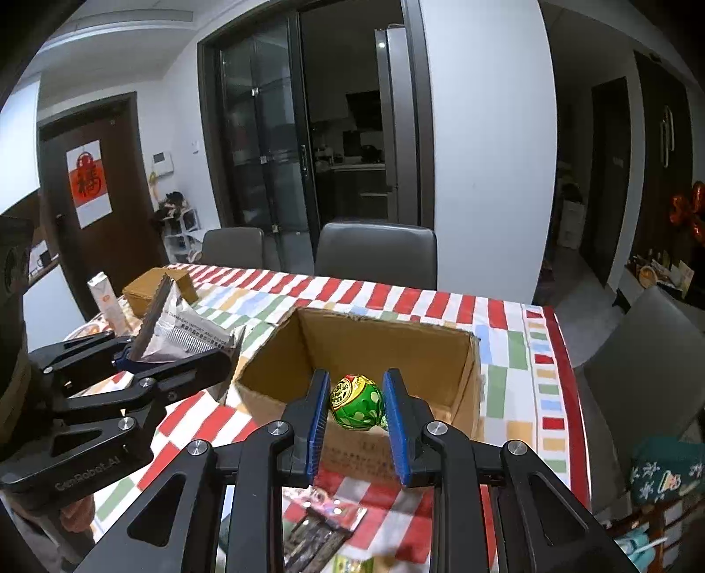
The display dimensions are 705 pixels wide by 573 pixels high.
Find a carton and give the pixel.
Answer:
(108, 304)

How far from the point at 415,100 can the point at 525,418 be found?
1.33 metres

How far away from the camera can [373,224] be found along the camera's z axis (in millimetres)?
800

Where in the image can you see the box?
(273, 379)

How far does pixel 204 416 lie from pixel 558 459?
1.835ft

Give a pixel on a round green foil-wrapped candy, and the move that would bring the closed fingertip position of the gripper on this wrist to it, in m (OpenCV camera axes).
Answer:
(358, 401), offset (0.000, 0.003, -0.023)

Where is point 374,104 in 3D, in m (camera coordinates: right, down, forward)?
(0.232, -2.514, 2.760)

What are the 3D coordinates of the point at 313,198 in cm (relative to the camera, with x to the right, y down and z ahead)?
(-26.8, -65.3, 157.9)

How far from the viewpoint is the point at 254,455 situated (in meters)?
0.06

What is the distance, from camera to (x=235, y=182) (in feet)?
5.80

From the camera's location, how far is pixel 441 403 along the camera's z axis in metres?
0.36

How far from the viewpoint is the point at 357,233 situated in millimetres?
806

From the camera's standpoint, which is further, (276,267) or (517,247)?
(276,267)

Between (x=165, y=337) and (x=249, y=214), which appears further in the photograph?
(x=249, y=214)

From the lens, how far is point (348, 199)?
11.314 ft

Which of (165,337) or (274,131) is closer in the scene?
(165,337)

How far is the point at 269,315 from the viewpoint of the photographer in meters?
0.62

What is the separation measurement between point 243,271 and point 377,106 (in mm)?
3131

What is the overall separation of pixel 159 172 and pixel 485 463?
2607 millimetres

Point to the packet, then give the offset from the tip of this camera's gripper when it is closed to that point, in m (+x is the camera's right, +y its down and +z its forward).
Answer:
(185, 335), offset (-0.092, -0.020, -0.006)

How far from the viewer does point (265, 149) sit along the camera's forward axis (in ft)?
5.03
